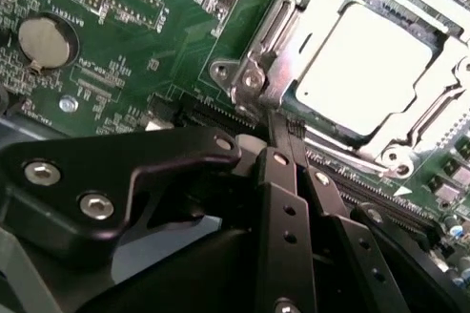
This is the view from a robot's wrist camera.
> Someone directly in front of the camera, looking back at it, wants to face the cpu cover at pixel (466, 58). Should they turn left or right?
left
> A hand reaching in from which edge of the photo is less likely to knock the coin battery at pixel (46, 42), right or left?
right
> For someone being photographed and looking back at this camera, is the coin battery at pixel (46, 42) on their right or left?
right
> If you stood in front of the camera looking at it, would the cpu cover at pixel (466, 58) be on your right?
no
